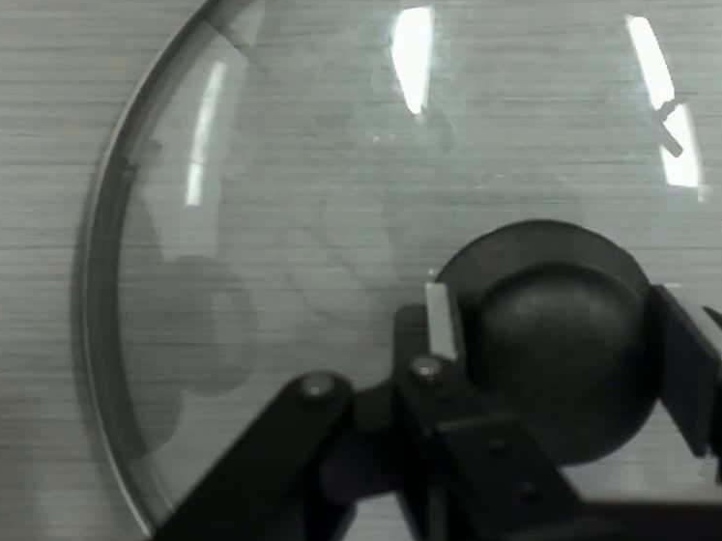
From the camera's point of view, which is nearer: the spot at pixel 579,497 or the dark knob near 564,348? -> The spot at pixel 579,497
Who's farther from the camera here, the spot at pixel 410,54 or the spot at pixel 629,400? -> The spot at pixel 410,54
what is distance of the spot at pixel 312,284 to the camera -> About 21.3 centimeters
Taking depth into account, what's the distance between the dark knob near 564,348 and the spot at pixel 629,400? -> About 1.9 centimeters
